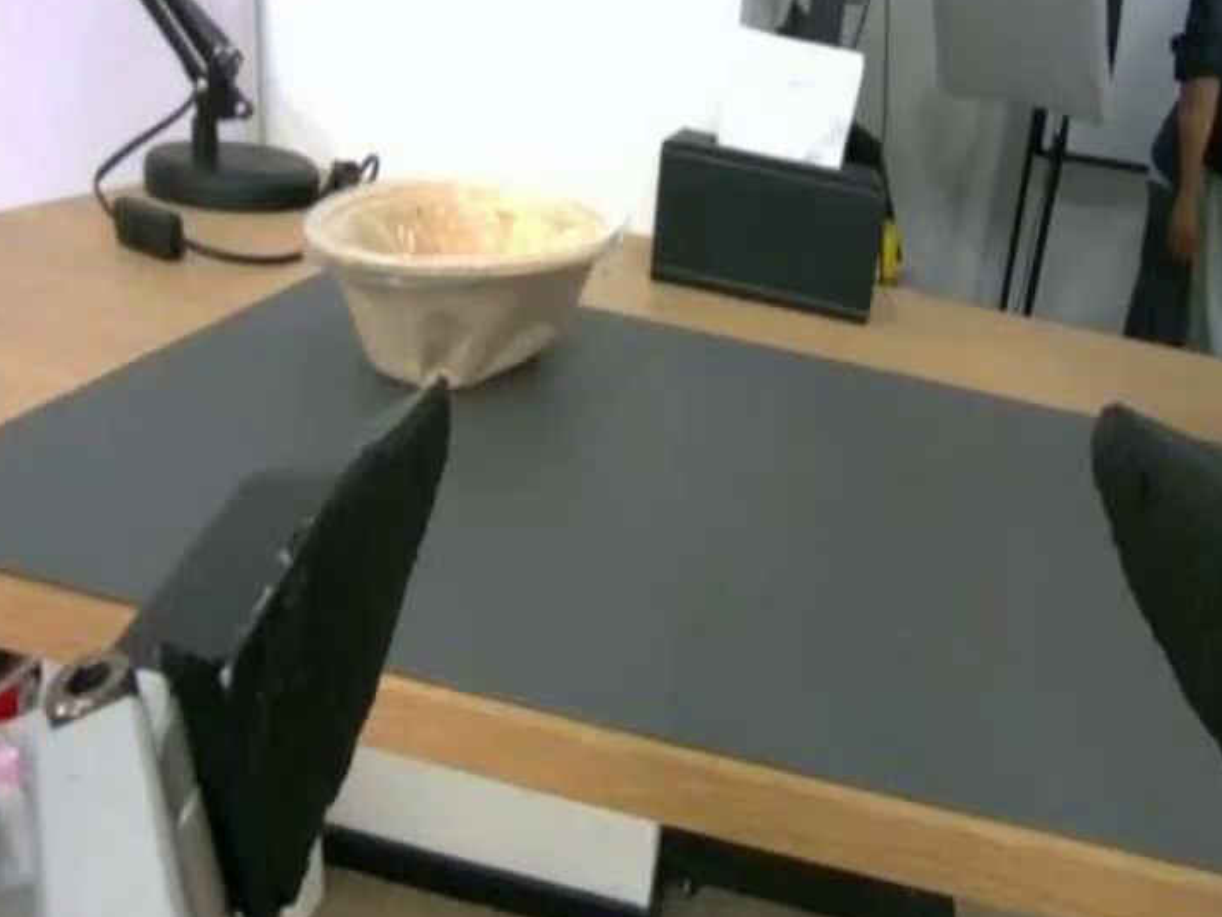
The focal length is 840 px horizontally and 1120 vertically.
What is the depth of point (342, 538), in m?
0.095
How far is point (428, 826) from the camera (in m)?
1.223
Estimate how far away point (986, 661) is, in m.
0.352
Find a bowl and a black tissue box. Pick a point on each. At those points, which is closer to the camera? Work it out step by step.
Bowl: pixel (462, 273), depth: about 42.4 cm
Black tissue box: pixel (747, 227), depth: about 72.6 cm
Comparison: 42.4 < 72.6
Closer: bowl
